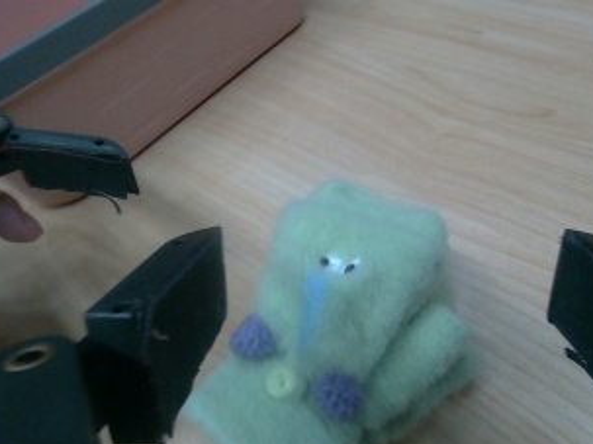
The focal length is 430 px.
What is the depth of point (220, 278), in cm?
9.1
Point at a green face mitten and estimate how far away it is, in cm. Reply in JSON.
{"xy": [353, 356], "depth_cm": 13.8}
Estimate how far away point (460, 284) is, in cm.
19.4
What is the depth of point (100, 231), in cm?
24.2
